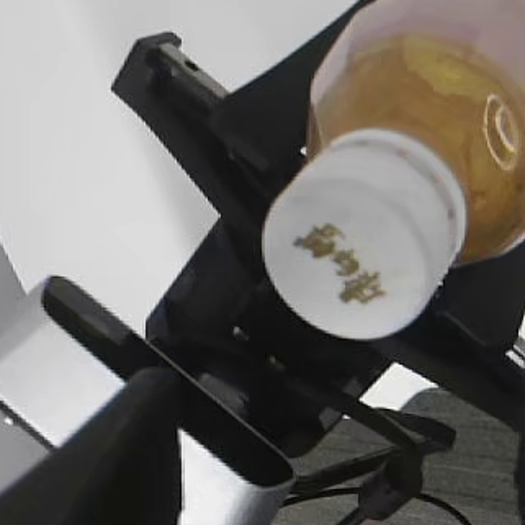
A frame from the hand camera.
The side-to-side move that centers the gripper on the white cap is 0.1 inches to the right.
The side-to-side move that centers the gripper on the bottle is 0.9 inches to the right.
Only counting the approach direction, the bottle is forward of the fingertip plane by 2.6 inches.
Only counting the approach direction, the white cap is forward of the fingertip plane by 1.1 inches.
